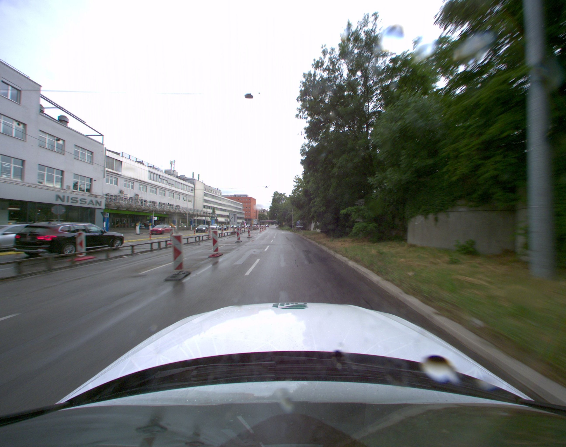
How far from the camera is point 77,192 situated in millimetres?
28904

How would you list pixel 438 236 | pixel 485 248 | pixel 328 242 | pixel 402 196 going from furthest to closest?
pixel 328 242 → pixel 402 196 → pixel 438 236 → pixel 485 248

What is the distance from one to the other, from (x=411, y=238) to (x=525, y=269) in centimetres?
515

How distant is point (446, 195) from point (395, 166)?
3.21 m

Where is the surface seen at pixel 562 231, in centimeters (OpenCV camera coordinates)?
(583, 19, 447)

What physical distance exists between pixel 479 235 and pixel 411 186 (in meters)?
3.46

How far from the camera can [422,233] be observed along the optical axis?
8.97 metres

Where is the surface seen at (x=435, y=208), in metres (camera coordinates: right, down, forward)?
(5.84, -0.51, 8.31)

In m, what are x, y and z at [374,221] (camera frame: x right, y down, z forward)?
(4.90, -0.05, 11.88)

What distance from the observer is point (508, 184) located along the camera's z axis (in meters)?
5.49

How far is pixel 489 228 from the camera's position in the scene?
713cm

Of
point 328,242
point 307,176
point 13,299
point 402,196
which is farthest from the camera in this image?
point 307,176

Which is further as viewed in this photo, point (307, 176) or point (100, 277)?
point (307, 176)

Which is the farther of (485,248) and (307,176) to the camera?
(307,176)

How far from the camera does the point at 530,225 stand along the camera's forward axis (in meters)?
4.46

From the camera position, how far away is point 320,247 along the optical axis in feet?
45.8

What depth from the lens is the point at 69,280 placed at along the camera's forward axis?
609 centimetres

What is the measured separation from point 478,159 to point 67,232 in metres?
17.2

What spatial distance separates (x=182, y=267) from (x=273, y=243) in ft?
35.0

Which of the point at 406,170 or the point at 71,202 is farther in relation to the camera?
the point at 71,202

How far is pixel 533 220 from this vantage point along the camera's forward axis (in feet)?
14.5

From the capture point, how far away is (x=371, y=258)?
7491 mm

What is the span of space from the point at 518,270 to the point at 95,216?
43337mm
